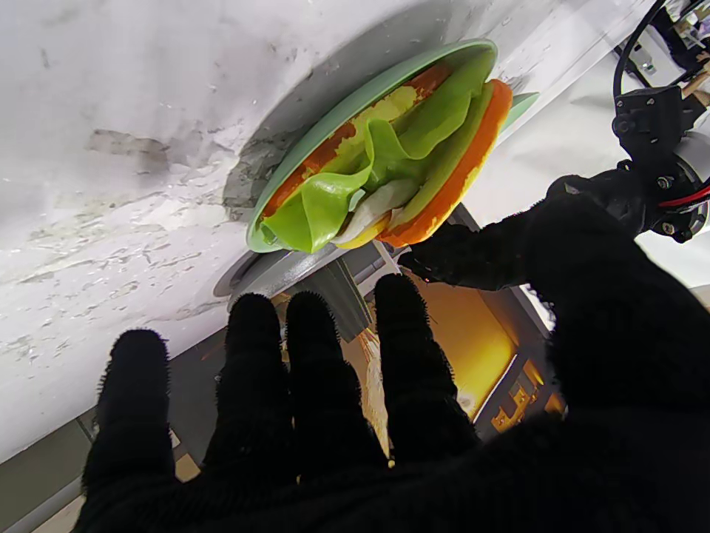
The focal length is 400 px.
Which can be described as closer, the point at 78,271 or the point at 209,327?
the point at 78,271

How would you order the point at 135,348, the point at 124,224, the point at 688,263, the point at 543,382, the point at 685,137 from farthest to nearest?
the point at 688,263, the point at 543,382, the point at 685,137, the point at 124,224, the point at 135,348

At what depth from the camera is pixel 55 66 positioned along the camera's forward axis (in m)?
0.083

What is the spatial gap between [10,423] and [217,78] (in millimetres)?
349

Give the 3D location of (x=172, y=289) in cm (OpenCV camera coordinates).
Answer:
(-12.9, 1.6, 27.7)

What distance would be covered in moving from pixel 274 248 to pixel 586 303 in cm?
21.7

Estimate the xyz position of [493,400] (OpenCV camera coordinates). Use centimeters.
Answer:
(34.1, 33.4, 103.3)

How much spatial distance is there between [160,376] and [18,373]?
0.191 m

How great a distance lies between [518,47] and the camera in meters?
0.314

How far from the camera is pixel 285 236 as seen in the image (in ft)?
0.723

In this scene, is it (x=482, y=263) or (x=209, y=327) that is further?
(x=209, y=327)

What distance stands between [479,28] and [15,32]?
231 mm

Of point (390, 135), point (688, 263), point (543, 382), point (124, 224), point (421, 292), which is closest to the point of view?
point (124, 224)

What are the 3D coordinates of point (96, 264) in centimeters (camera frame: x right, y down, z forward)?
(-11.5, -0.1, 17.1)

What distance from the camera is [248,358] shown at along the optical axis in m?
0.111

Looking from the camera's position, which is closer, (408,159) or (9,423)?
(408,159)

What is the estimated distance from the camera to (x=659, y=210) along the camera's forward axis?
0.310 m

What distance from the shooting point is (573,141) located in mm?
1826

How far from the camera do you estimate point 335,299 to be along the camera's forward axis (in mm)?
819

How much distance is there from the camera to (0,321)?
0.160 metres

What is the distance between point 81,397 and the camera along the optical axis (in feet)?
1.267

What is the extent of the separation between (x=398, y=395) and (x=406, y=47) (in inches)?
6.42

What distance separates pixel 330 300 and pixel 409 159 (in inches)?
23.86
